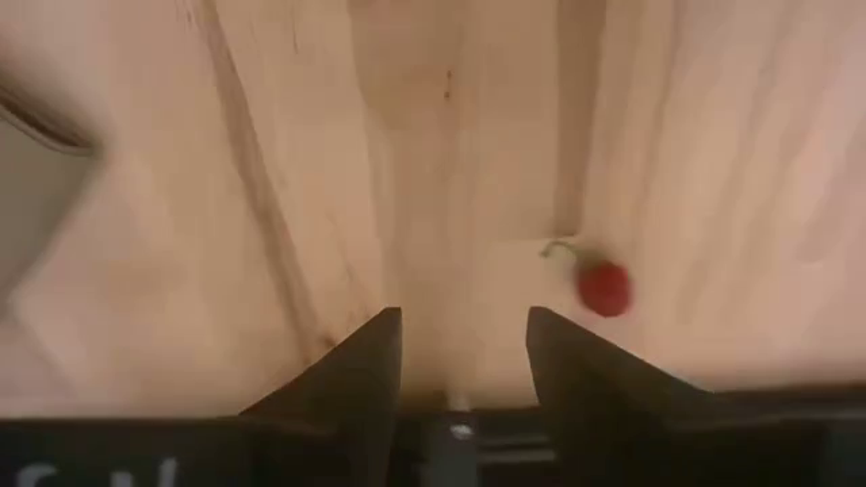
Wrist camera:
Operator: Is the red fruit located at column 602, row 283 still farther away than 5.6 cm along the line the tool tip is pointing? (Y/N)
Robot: Y.
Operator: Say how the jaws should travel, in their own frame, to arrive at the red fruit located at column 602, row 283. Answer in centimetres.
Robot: 7.0 to the right, 3.2 down and 9.0 forward
